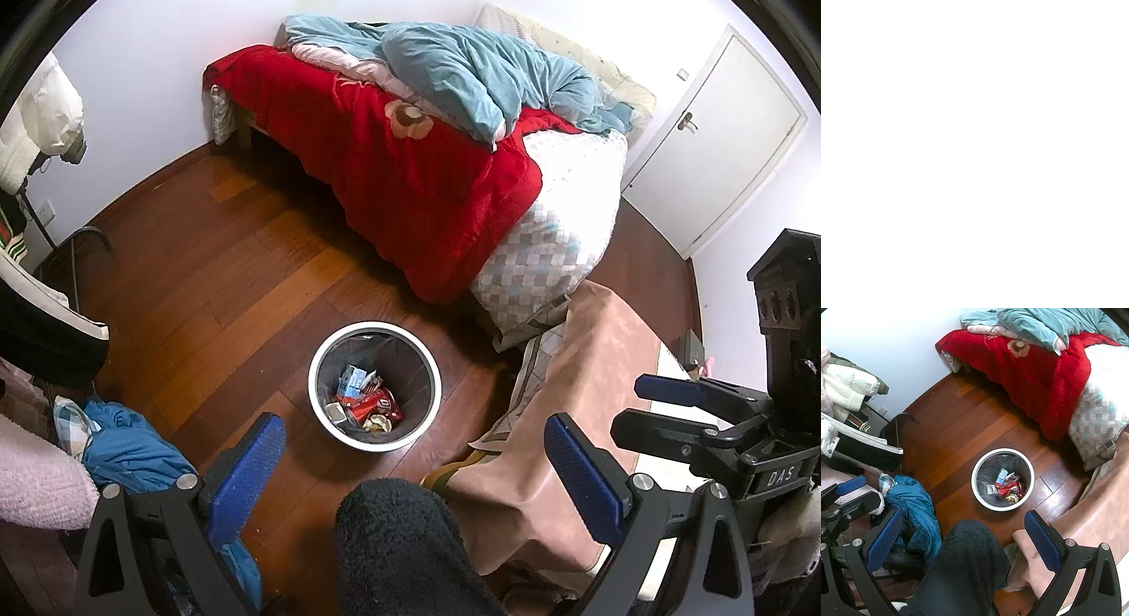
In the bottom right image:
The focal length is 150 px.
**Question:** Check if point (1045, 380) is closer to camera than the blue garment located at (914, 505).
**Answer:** Yes

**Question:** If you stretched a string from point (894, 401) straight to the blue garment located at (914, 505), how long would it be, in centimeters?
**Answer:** Straight line: 109.1 centimeters.

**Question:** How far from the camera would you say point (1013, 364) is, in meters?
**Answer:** It's roughly 0.569 meters from the lens.

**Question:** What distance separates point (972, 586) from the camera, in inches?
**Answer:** Around 9.1 inches.

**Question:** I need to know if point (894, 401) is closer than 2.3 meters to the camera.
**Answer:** Yes

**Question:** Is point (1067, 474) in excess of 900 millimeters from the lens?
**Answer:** No

